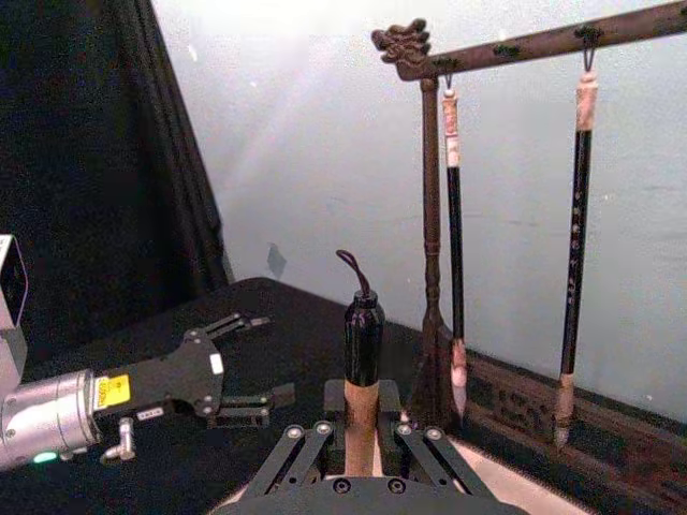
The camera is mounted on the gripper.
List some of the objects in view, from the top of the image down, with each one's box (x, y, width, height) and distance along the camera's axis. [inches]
1. black curtain: [0, 0, 228, 364], 33.2 in
2. calligraphy brush: [554, 49, 44, 399], 8.4 in
3. calligraphy brush: [442, 76, 25, 344], 13.3 in

